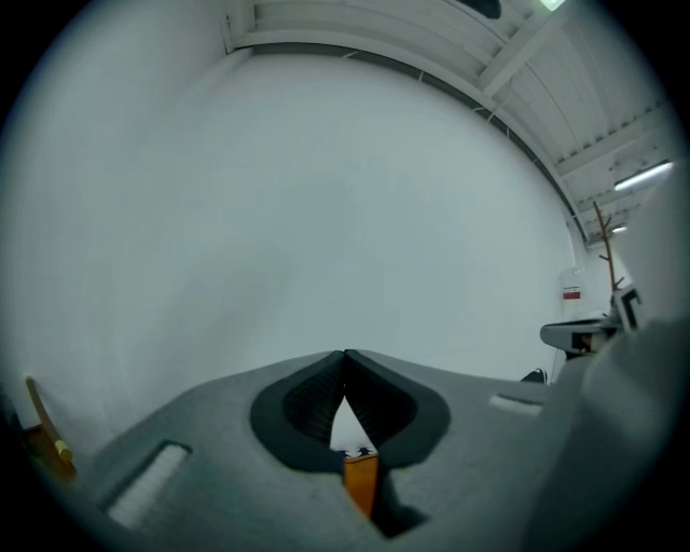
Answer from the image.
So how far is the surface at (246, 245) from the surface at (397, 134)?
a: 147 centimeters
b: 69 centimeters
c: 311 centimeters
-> b
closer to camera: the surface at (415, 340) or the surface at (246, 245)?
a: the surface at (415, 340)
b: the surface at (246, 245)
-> b
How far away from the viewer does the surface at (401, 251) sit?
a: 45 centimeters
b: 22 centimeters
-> a
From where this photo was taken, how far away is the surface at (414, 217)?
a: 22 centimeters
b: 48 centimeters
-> b
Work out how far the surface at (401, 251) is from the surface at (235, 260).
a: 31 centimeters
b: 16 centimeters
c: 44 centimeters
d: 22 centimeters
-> c
